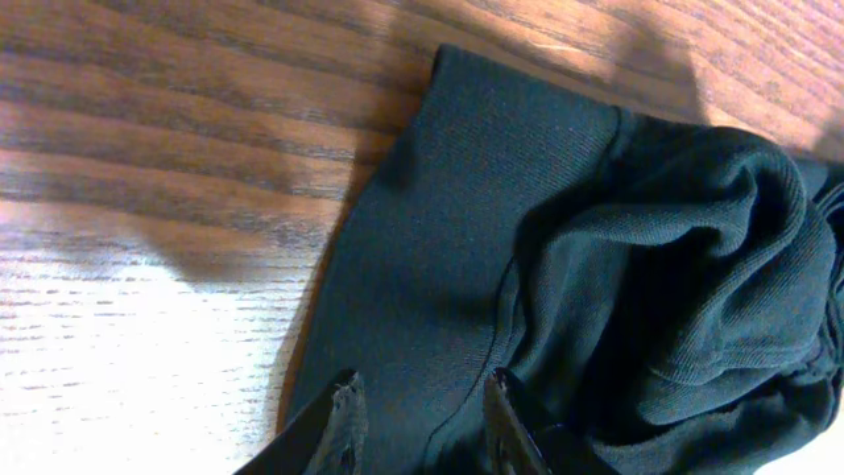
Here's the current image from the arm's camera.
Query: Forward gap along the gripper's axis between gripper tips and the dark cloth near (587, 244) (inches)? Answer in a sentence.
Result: The remaining forward travel before the fingers are even with the dark cloth near (587, 244) is 2.1 in.
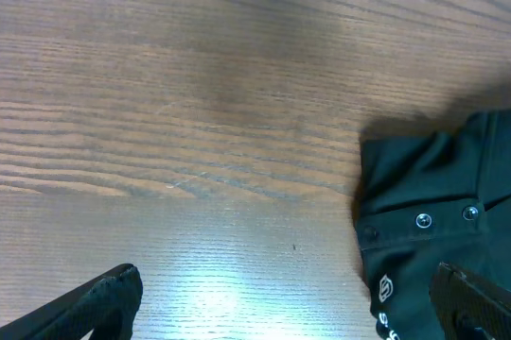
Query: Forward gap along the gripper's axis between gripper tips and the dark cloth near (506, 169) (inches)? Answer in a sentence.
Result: The remaining forward travel before the fingers are even with the dark cloth near (506, 169) is 6.9 in.
